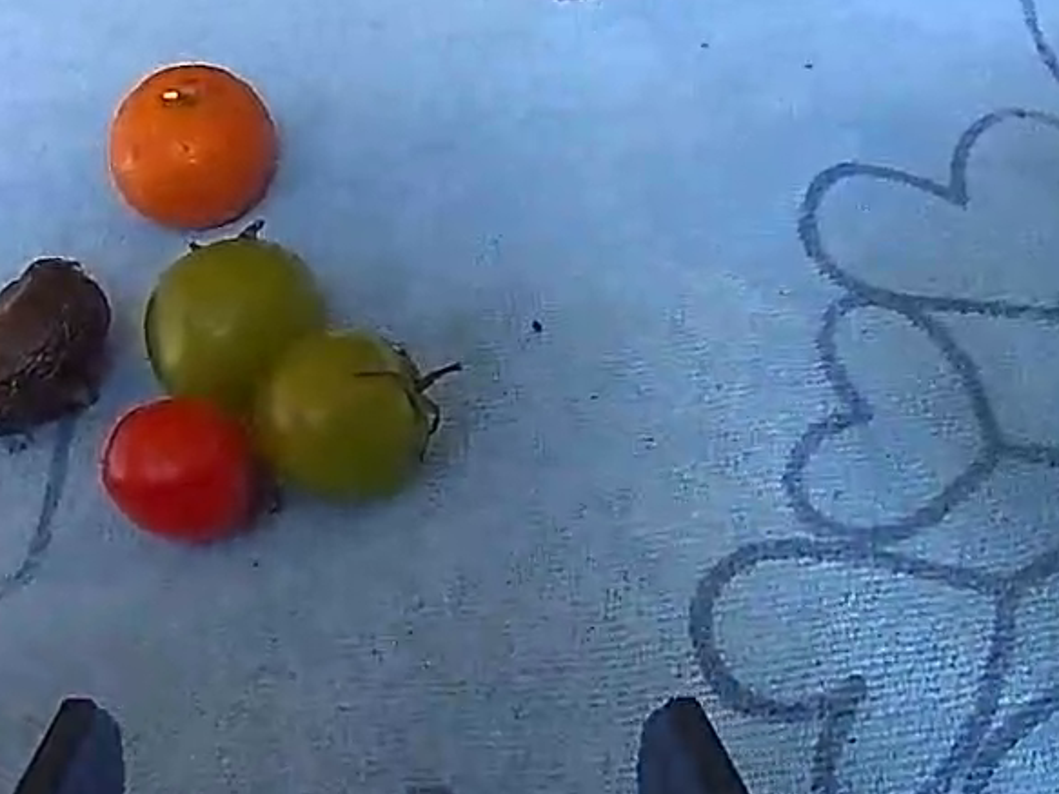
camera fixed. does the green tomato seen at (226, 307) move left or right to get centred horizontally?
Right
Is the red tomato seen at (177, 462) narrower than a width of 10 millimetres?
No
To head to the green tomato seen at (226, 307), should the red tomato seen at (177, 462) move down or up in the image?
Up
